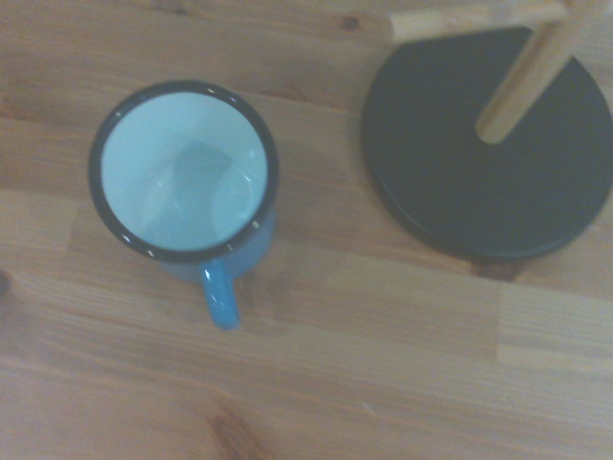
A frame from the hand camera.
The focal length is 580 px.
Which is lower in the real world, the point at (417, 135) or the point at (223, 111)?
The point at (417, 135) is lower.
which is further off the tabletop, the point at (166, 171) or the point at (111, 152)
It's the point at (111, 152).
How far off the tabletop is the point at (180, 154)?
It's 22 mm up.
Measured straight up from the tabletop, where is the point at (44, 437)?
Its height is 0 mm.
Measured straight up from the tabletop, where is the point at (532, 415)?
Its height is 0 mm.
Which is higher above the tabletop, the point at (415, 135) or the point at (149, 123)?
It's the point at (149, 123).
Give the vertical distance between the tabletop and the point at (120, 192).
It's 58 mm up.
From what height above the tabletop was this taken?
It's 343 mm up.
